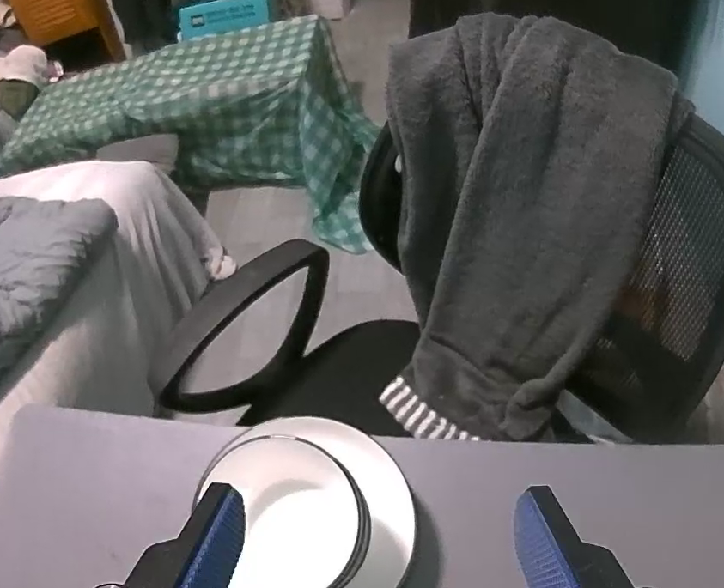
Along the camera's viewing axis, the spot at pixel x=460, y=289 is 0.617 m out.
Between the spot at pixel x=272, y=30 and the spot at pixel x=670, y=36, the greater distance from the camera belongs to the spot at pixel x=272, y=30.
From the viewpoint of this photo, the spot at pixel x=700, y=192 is 0.377 m away.
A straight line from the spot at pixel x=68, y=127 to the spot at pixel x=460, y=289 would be 1.489 m long.
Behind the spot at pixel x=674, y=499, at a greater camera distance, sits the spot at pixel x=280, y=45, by 1.145 m.
